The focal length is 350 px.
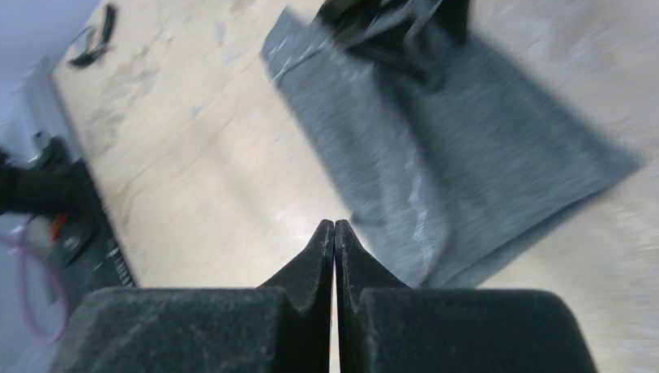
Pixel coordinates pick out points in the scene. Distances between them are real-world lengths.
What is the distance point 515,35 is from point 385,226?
168 mm

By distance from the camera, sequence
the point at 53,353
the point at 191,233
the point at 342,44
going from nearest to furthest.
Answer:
the point at 342,44 < the point at 191,233 < the point at 53,353

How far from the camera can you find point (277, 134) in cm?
33.9

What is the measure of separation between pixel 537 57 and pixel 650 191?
111 millimetres

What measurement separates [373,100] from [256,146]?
132mm

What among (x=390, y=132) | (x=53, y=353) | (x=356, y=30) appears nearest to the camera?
(x=356, y=30)

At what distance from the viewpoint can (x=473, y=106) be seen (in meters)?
0.245

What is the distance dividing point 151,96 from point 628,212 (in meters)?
0.491

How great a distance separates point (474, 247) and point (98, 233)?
43.9 cm

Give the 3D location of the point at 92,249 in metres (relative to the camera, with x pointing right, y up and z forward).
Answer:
(-0.296, -0.078, 0.441)

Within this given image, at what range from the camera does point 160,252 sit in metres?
0.387

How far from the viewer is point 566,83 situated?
0.229 meters

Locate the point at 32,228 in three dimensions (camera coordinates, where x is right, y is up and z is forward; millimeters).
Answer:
(-431, -61, 516)

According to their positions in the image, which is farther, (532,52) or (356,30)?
(532,52)

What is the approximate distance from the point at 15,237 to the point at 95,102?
0.239m

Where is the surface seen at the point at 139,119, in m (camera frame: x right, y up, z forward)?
(-0.242, 0.085, 0.453)

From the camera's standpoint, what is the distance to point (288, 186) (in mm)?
321

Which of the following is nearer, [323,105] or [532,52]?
[532,52]

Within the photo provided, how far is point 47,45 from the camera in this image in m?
0.604

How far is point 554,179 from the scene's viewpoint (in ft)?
0.690

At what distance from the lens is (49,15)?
0.576m

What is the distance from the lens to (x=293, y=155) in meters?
0.325
